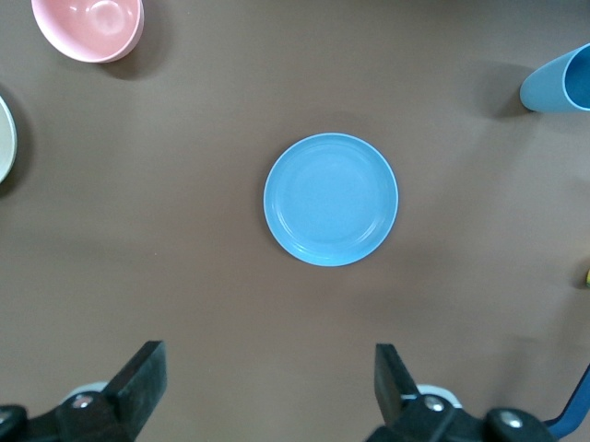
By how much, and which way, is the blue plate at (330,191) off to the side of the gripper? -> I'd say 65 mm to the right.
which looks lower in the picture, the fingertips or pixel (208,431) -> In the picture, pixel (208,431) appears lower than the fingertips.
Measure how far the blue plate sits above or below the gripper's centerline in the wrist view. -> Shift 63 mm up to line up.
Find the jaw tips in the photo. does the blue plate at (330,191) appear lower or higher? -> In the photo, the blue plate at (330,191) appears higher than the jaw tips.
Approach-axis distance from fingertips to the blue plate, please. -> Close to 387 mm.
